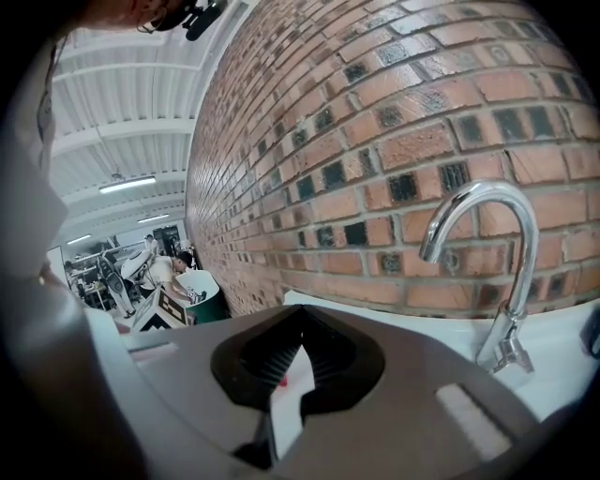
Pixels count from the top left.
Prompt: how far is it the spot at (185, 160) to the spot at (217, 281)
Measure in millimetres.
Response: The distance of the spot at (185, 160) from the spot at (217, 281) is about 2787 mm.

Prompt: Is the spot at (386, 126) more remote from the camera than the spot at (185, 160)? Reply YES or NO.
Response: NO

Prompt: please estimate depth for the spot at (220, 165)
Measure in millimetres.
Response: The depth of the spot at (220, 165) is 679 mm.

Prompt: Please compute the straight-line distance between the spot at (220, 165) and the spot at (386, 126). Measure in millimetres.
Response: The Euclidean distance from the spot at (220, 165) to the spot at (386, 126) measures 810 mm.

Prompt: Depth reading at the spot at (377, 265)? Measure in millimetres.
Response: The range from the camera to the spot at (377, 265) is 244 mm.

Prompt: In this picture, how far from the camera is the spot at (394, 237)? Measure in millimetres.
Response: The range from the camera to the spot at (394, 237) is 213 mm.

Prompt: The spot at (217, 281) — depth? Measure in millimetres.
Response: In this image, the depth of the spot at (217, 281) is roughly 1641 mm.

